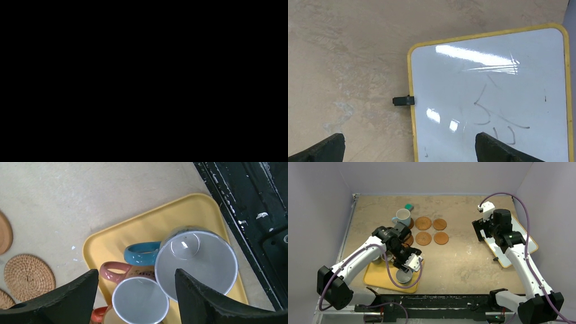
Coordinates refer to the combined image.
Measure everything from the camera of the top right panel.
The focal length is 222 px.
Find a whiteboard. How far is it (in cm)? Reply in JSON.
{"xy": [492, 116], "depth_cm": 30.5}
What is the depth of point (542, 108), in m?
0.286
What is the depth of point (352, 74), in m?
0.338
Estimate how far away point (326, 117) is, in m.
0.329
